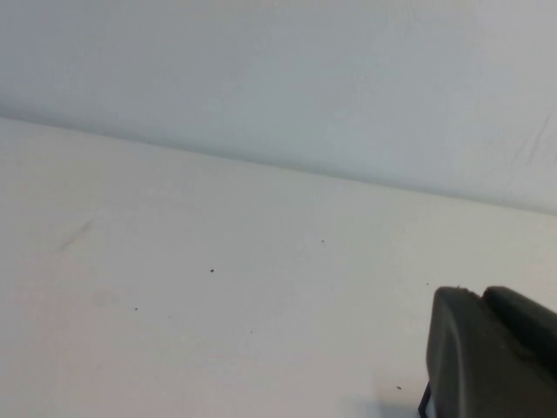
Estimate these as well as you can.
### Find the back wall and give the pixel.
(278, 69)

